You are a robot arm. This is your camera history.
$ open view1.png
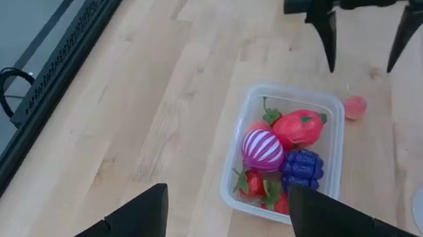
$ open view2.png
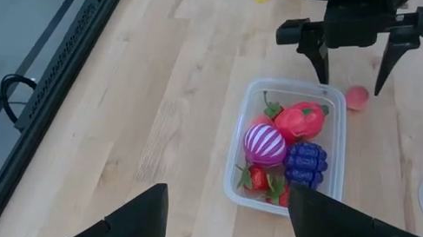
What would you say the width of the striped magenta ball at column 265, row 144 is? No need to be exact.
Something like 0.05 m.

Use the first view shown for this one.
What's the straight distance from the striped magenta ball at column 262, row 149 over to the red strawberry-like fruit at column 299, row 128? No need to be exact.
Best guess: 0.06 m.

